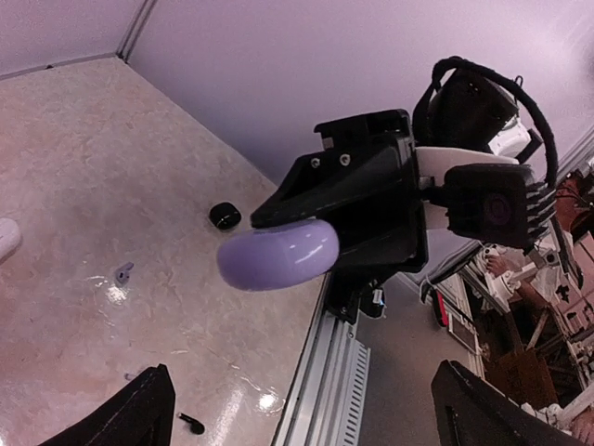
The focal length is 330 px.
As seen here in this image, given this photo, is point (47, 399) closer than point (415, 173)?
No

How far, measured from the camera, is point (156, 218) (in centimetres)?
44.9

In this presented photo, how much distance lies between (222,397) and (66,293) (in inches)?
8.39

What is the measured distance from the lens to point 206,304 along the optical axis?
413 millimetres

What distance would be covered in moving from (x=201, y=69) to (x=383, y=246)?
0.723 meters

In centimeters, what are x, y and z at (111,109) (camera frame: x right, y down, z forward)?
(-35.6, -21.9, 53.2)

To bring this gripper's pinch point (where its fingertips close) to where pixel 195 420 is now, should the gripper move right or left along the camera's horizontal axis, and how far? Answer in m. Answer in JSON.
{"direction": "left", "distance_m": 0.111}

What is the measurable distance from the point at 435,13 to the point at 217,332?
70.2cm

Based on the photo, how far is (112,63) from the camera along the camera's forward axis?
2.060 ft

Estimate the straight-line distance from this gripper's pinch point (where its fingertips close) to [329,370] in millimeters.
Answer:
410

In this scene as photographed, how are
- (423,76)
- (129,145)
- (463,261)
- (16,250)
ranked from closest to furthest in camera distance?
(16,250) < (129,145) < (423,76) < (463,261)

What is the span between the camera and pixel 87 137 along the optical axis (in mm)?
452

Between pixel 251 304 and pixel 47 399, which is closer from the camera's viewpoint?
pixel 47 399

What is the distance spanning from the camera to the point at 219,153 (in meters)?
0.663

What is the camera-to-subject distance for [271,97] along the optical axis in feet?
2.331

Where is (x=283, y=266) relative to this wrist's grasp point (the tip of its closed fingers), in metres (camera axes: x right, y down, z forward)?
(-0.006, -0.036, 0.017)

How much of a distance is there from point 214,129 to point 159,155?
0.889 ft

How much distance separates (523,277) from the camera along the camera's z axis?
3.769ft

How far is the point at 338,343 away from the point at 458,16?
67.8 cm

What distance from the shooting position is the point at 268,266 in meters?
0.111

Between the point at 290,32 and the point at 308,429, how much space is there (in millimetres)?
730

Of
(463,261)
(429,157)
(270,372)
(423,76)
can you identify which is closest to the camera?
(429,157)

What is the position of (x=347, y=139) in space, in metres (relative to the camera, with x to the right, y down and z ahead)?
(0.029, -0.049, 0.188)

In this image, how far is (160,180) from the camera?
0.503 m

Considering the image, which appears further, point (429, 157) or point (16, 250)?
point (16, 250)

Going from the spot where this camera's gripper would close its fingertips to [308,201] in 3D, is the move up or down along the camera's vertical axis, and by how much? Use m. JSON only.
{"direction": "up", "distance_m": 0.060}

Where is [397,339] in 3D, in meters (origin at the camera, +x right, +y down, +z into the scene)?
(0.203, 0.236, 0.620)
